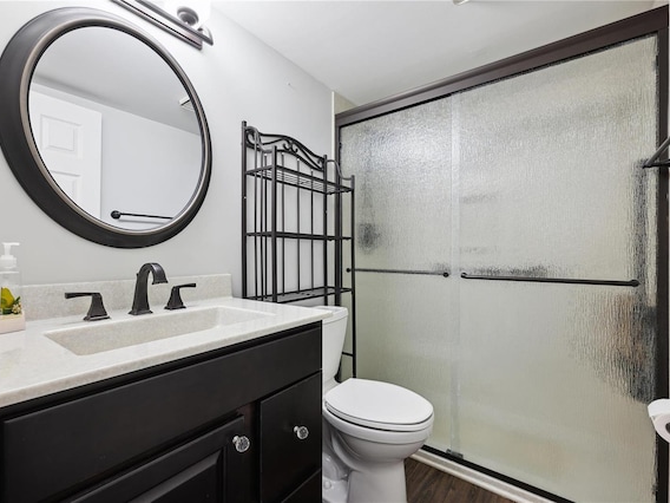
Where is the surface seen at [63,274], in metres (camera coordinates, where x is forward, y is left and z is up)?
(0.98, 0.83, -0.07)

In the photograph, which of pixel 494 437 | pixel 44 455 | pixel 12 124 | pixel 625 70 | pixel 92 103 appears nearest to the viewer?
pixel 44 455

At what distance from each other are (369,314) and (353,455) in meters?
0.87

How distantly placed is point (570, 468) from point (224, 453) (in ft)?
5.14

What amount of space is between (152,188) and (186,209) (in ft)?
0.46

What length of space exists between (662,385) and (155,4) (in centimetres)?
246

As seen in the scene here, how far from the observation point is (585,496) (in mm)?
1386

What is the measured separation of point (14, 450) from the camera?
1.55 ft

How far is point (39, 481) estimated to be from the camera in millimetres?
493

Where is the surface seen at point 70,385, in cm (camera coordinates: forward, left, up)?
(52, 43, -22)

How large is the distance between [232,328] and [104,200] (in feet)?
2.16

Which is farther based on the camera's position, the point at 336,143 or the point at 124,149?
the point at 336,143

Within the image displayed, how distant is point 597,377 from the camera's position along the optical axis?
4.47 ft

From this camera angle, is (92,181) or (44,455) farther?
(92,181)

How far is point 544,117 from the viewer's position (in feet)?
4.87

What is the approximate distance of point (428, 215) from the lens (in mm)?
1856

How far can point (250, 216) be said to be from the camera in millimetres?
1582

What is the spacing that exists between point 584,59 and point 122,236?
2030 mm

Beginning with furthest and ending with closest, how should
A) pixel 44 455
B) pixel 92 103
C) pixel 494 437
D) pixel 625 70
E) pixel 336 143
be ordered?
pixel 336 143
pixel 494 437
pixel 625 70
pixel 92 103
pixel 44 455

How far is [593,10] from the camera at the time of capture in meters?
1.41

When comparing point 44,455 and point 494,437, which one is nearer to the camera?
point 44,455

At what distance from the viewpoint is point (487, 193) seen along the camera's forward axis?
5.35 ft

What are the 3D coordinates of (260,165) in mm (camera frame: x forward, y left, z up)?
(1610, 378, 433)
